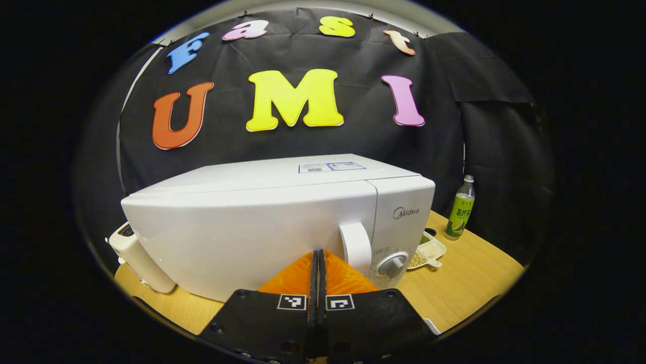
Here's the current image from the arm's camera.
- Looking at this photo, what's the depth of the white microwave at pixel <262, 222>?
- 4.4 inches
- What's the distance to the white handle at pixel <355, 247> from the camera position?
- 4.3 inches
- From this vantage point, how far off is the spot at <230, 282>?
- 5.1 inches
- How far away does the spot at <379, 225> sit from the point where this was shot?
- 5.0 inches
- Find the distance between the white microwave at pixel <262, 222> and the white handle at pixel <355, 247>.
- 2.9 inches
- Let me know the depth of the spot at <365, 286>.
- 3.1 inches
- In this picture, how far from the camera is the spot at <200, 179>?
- 6.6 inches
